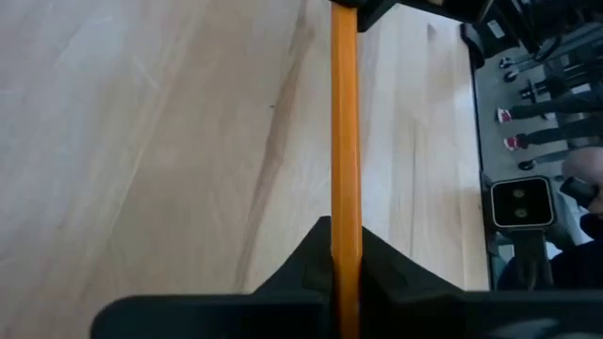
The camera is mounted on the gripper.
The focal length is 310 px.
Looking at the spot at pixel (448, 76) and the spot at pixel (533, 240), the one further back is the spot at pixel (448, 76).
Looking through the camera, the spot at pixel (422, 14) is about 29.7 centimeters away.
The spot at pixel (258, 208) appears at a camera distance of 13.2 centimeters.
